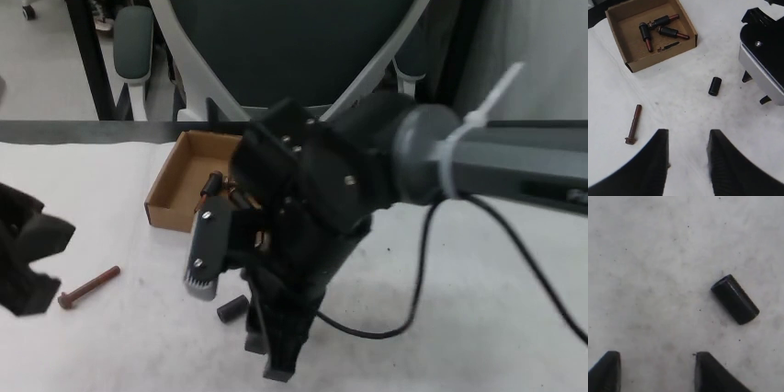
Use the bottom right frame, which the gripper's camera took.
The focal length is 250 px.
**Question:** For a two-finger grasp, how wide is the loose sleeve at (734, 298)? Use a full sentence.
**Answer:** Width-wise, the loose sleeve at (734, 298) comes in at 1.8 centimeters.

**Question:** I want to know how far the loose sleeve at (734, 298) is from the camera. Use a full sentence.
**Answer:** From the lens, the loose sleeve at (734, 298) is about 17.5 centimeters away.

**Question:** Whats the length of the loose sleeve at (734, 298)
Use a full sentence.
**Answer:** Lengthwise, the loose sleeve at (734, 298) comes in at around 3.6 centimeters.

